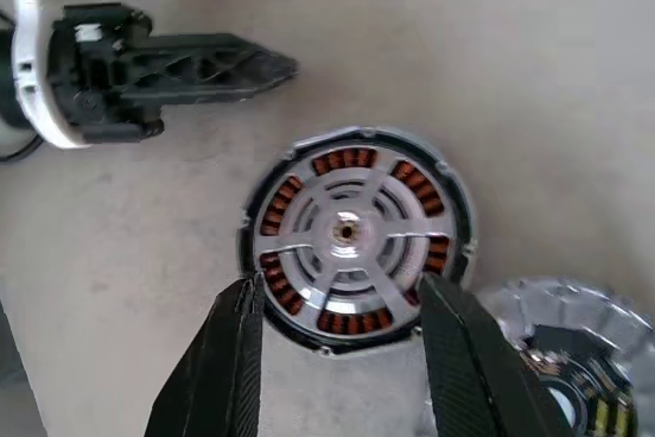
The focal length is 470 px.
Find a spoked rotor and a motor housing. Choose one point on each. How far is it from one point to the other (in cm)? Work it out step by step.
Spoked rotor: at (353, 238), depth ~ 18.0 cm
Motor housing: at (350, 157), depth ~ 19.1 cm
Offset across the image ~ 3.2 cm
Depth offset = 19.1 - 18.0 = 1.1 cm
Straight-line distance = sqrt(offset across the image**2 + depth offset**2) = sqrt(3.2**2 + 1.1**2) = 3.4 cm
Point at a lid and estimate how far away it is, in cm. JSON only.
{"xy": [578, 373], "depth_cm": 14.9}
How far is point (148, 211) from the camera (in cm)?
25.5
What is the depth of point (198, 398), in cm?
6.5
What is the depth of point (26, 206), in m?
0.284
